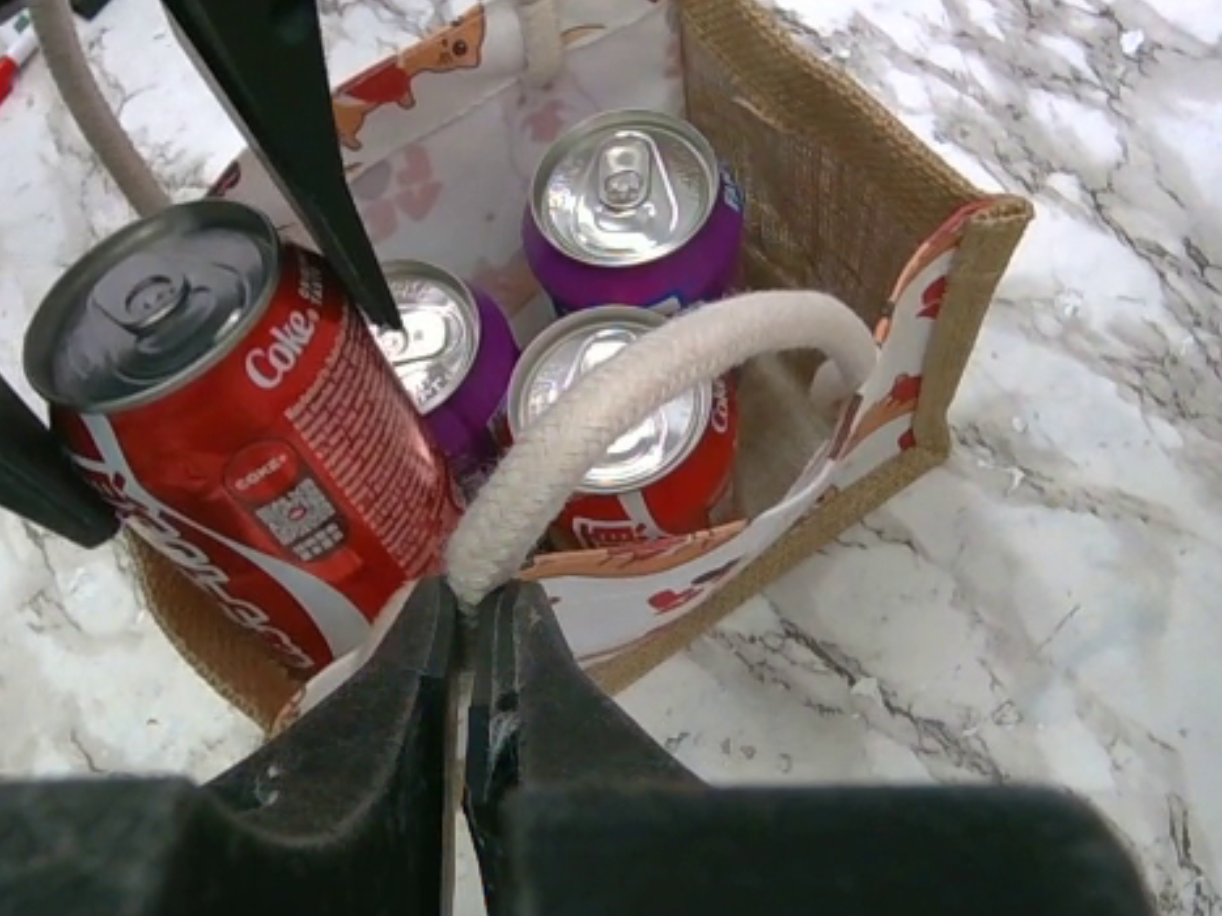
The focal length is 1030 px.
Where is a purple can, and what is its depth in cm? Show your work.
Location: (453, 354)
Edge pixels: (404, 263), (501, 433)
Size in pixels = sqrt((501 - 404)^2 + (433 - 263)^2) = 196 px
Actual size ≈ 5.8 cm
Depth = focal length * actual size / size in pixels = 1030 * 5.8 / 196 = 30.5 cm
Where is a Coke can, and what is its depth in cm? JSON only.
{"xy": [663, 477], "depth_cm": 26.1}
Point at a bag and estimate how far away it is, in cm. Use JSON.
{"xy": [862, 215], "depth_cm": 28.2}
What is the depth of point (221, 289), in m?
0.190
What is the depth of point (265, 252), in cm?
19.3
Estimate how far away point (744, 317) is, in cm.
15.2
